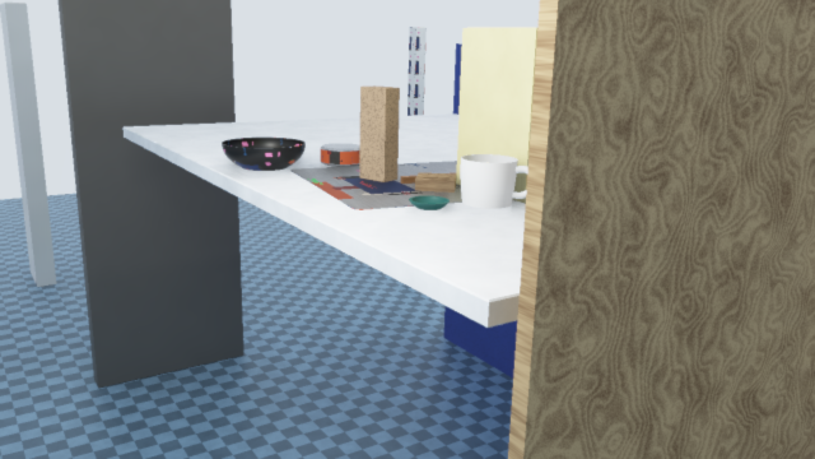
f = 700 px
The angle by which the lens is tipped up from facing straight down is 75°.
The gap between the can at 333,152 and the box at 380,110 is 9.9 centimeters.
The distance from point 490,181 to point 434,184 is 14.5 centimeters.
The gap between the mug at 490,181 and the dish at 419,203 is 2.9 centimeters.
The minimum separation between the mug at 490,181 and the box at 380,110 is 17.5 centimeters.
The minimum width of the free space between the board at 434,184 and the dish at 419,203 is 9.0 centimeters.
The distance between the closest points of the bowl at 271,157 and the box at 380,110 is 12.8 centimeters.
